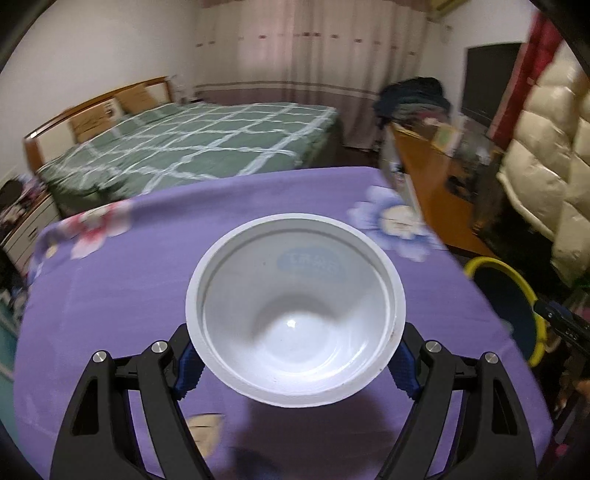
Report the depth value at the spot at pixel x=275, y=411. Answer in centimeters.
12.9 centimeters
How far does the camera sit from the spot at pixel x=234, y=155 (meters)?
0.854 meters
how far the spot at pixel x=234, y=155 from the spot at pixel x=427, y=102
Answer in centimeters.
187.0 centimeters
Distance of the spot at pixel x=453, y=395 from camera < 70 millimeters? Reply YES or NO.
NO
